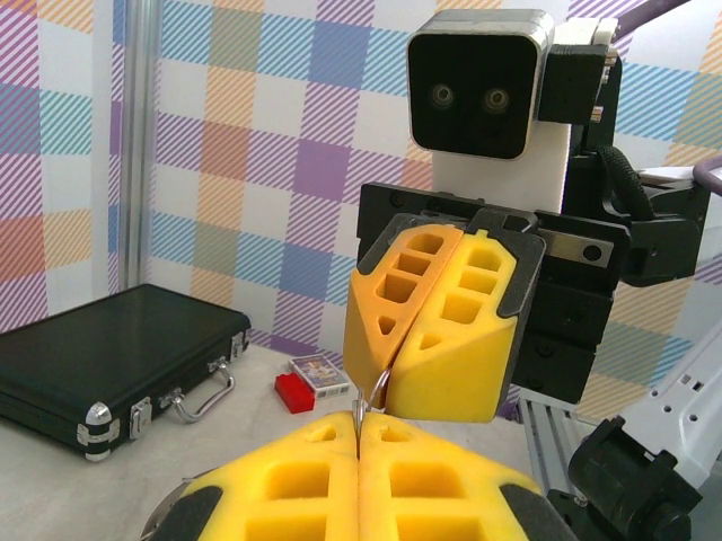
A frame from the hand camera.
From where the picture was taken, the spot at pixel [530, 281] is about 5.0 inches away.
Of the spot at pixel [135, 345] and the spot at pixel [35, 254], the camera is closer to the spot at pixel [135, 345].
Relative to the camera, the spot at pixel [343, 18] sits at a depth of 26.0 inches.
